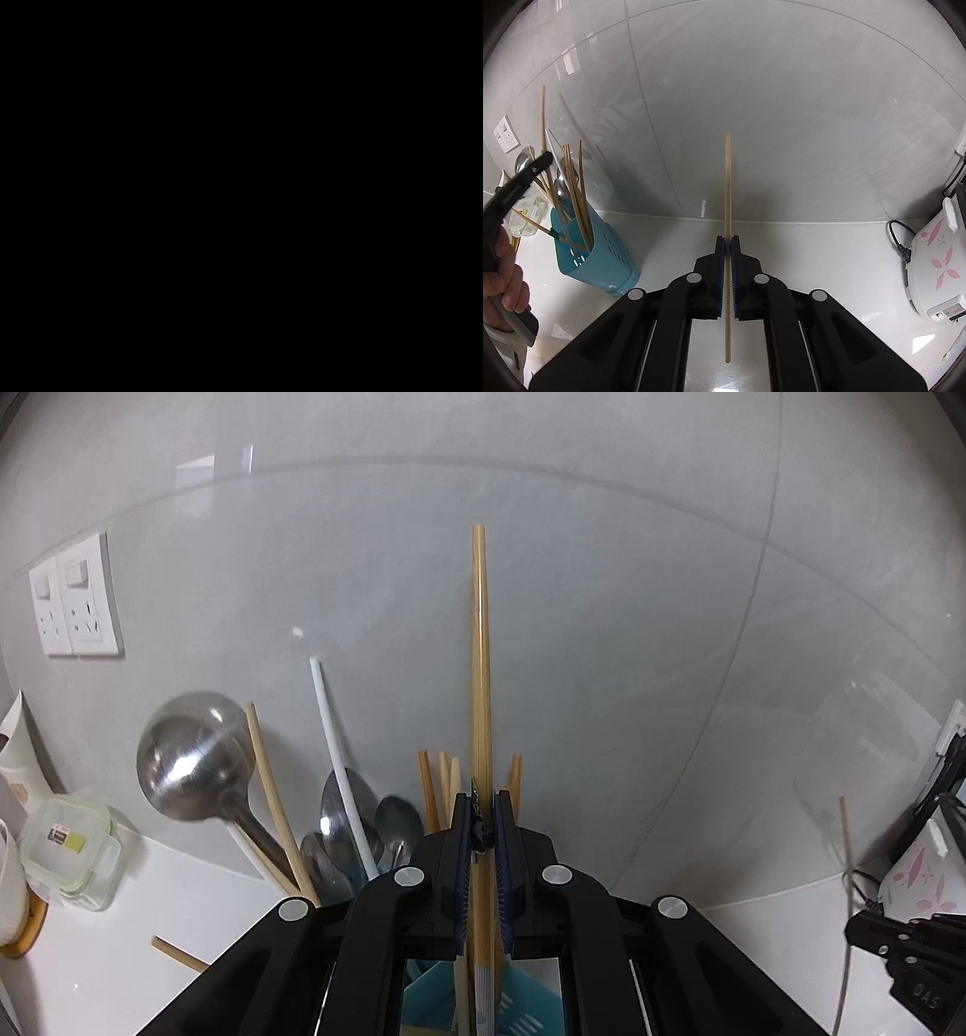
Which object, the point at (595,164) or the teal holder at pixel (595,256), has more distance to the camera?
The point at (595,164)

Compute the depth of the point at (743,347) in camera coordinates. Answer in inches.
~8.3 in

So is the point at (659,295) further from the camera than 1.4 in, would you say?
Yes

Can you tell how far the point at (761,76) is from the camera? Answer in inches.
~5.8 in

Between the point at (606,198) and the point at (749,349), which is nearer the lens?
The point at (749,349)

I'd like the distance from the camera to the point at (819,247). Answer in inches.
~12.2 in

